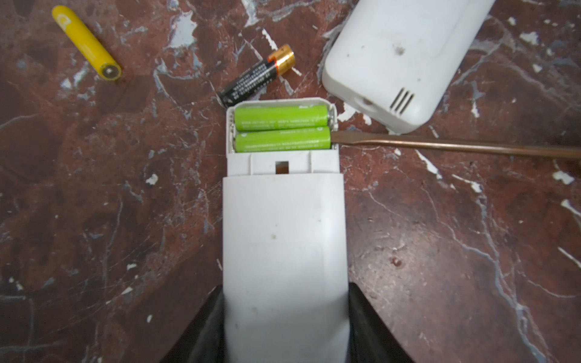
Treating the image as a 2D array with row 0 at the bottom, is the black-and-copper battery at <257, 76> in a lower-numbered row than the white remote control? no
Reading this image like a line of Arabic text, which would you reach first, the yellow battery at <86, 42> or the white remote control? the white remote control
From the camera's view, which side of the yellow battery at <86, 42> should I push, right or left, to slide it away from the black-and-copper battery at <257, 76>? right
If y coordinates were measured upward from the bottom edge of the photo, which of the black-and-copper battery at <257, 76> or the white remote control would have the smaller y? the white remote control
